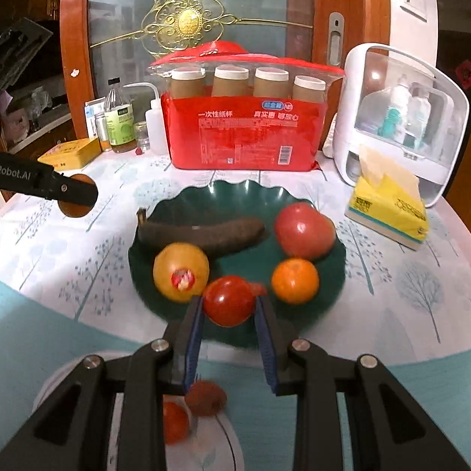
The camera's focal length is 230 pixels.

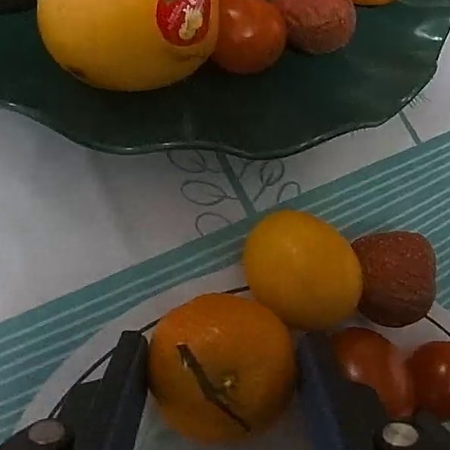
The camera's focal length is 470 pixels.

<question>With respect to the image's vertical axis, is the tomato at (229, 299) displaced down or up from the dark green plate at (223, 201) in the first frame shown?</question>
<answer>down</answer>
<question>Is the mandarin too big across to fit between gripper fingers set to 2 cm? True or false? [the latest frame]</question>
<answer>True</answer>
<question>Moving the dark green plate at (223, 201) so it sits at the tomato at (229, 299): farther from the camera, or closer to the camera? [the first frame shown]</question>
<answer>closer</answer>
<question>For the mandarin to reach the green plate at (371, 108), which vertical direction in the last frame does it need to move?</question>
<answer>up</answer>
